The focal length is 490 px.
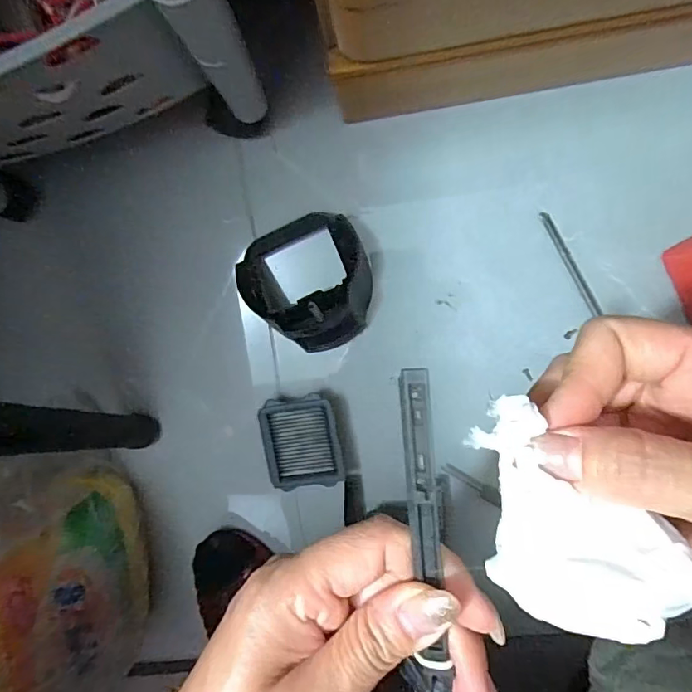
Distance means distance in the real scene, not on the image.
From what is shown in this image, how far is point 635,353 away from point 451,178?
31.7 centimetres

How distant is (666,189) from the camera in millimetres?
430

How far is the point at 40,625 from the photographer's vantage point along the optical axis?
0.343 m

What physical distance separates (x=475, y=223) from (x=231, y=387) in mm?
423

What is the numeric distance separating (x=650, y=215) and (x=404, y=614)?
41.9 centimetres

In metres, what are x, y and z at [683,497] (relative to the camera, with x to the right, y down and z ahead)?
(0.088, 0.039, 0.128)

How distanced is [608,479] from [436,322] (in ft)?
1.068

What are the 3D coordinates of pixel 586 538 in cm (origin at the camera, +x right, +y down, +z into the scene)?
(7.0, 5.6, 14.4)

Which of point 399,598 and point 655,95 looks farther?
point 655,95

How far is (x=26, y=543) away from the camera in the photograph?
34.5 centimetres

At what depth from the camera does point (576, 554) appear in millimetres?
144

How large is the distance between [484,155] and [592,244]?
12.4cm

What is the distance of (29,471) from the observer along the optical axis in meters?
0.386

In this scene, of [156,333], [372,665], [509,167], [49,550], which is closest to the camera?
[372,665]

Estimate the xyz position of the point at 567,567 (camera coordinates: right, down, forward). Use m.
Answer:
(0.065, 0.065, 0.145)

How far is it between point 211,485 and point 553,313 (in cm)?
49.4

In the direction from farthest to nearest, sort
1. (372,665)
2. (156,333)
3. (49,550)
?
(156,333), (49,550), (372,665)

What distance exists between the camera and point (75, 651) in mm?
371

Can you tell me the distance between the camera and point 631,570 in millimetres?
138

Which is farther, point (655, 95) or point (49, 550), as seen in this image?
point (655, 95)

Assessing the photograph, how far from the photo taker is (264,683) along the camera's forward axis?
15.2cm

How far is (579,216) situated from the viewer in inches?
17.20

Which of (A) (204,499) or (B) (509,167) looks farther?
(A) (204,499)
